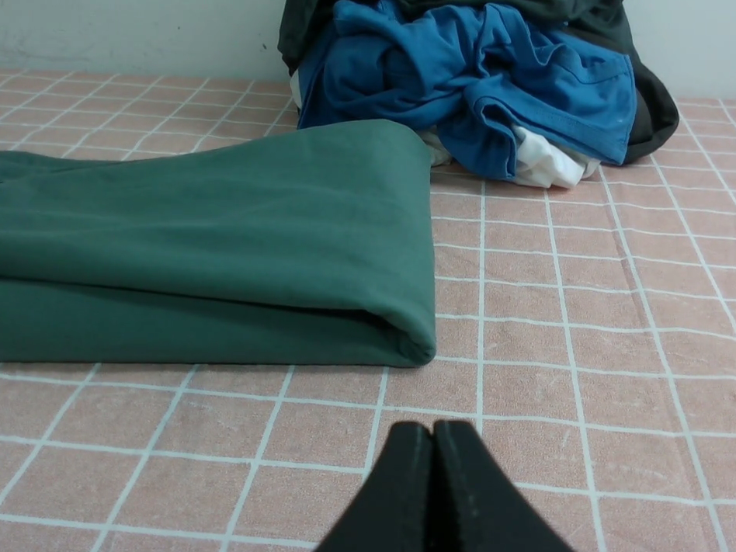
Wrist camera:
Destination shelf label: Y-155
Operator: farther from camera: the surface at x=194, y=117 or the blue garment located at x=395, y=67? Format: JSON
Robot: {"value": "surface at x=194, y=117"}
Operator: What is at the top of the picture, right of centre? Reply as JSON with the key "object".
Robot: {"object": "pile of crumpled clothes or cloth"}
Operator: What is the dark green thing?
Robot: It is a folded piece of dark green fabric.
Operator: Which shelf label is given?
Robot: The shelf label is Y-155.
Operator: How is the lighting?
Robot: Fairly even and soft
Operator: For this image, determine the depth of the white cloth located at x=545, y=157. Answer in inches. No need to be exact. Format: JSON
Robot: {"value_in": 20}
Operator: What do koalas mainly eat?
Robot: Eucalyptus leaves
